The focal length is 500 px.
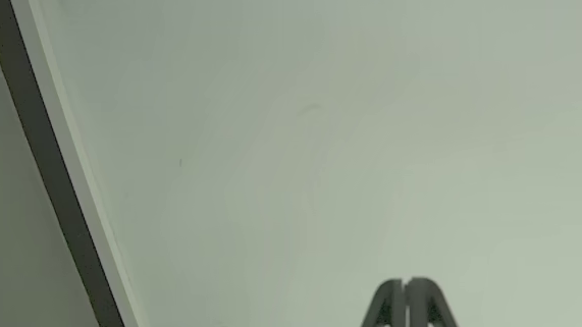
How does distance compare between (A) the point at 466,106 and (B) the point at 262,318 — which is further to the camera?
(B) the point at 262,318

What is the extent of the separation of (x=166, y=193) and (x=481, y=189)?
0.434m

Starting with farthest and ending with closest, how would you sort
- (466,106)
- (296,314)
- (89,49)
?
(296,314) → (89,49) → (466,106)

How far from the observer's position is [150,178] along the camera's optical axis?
73.8cm

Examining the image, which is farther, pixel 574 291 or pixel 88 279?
pixel 88 279

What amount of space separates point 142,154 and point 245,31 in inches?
8.83

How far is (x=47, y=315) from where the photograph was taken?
757mm

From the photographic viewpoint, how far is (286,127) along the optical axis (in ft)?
2.175

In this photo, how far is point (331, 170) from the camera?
671 millimetres

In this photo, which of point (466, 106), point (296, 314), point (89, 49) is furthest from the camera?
point (296, 314)

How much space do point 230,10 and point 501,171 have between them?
38.0cm

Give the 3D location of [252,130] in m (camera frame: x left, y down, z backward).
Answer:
(0.047, -0.040, -0.675)

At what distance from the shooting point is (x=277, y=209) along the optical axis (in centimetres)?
71.0

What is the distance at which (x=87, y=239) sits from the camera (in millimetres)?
796

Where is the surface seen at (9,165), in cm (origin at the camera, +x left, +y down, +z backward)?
(35.5, 0.8, -71.7)

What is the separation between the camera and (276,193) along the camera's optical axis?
702mm

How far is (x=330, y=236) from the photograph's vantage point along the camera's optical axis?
70.8 cm

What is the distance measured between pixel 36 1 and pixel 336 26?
0.352m

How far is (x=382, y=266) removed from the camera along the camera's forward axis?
0.707 meters

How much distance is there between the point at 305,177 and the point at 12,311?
420mm

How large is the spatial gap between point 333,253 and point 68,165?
1.229 ft

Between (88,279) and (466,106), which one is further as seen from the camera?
(88,279)

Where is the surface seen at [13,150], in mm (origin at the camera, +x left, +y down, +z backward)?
(352, -12, -726)
